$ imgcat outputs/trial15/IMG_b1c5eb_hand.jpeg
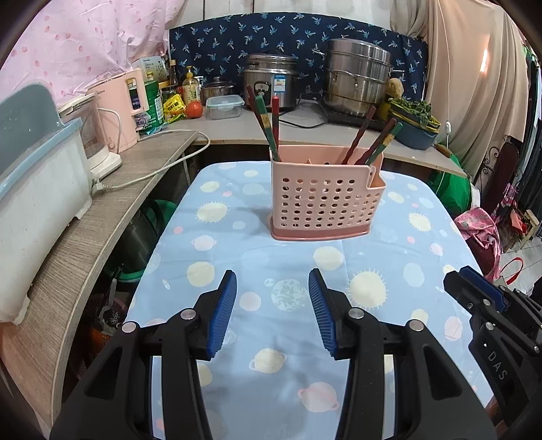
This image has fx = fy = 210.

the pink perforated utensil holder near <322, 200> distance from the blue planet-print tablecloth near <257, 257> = 5 in
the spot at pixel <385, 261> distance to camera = 12 in
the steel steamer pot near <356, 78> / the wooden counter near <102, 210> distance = 34 in
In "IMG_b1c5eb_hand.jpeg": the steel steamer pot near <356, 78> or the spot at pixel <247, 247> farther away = the steel steamer pot near <356, 78>
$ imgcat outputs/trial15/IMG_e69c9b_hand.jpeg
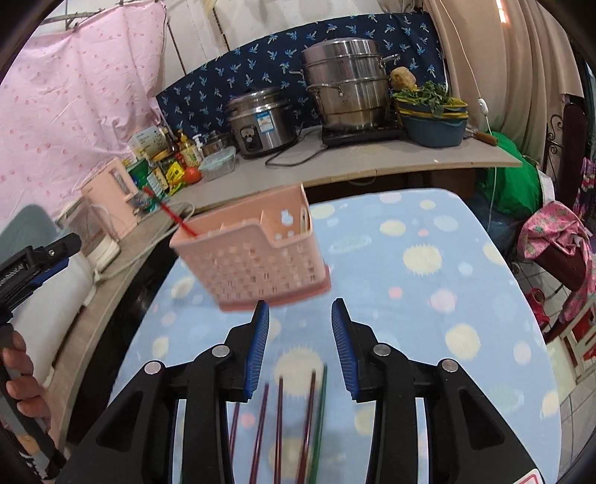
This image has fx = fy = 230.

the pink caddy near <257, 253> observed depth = 11 in
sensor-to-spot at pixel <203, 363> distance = 3 in
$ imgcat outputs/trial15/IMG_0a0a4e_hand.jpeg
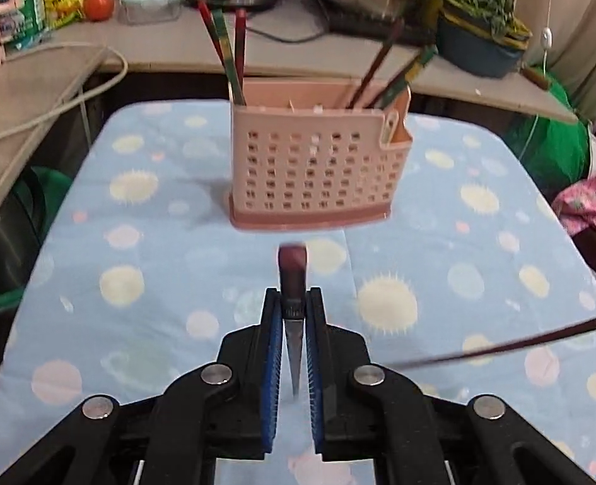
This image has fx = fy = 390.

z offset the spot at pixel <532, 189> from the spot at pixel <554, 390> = 9 in
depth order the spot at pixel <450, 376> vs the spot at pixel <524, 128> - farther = the spot at pixel <524, 128>
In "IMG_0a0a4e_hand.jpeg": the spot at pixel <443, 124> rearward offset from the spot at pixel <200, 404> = 22 in
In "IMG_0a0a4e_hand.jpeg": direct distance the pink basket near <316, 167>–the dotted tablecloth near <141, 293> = 8 in
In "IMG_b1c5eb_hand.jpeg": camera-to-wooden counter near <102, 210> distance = 12 in
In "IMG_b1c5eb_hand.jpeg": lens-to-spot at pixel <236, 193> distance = 18 in
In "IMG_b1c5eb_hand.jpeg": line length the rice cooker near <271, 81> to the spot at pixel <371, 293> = 32 in
